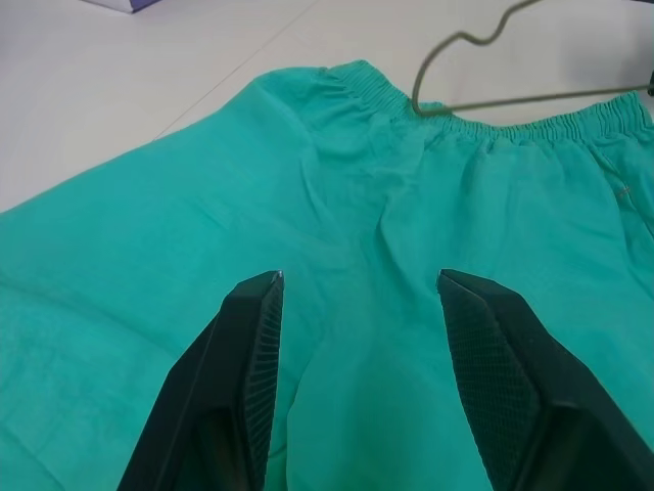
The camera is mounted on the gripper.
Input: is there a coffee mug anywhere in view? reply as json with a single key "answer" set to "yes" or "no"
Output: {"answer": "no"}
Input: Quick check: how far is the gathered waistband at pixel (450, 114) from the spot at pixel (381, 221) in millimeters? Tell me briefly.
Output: It comes to 124 mm.
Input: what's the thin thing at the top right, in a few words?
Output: a bent, olive-coloured wire or cord
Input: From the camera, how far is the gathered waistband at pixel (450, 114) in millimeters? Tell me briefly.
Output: Depth: 297 mm.
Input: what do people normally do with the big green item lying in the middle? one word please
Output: wear
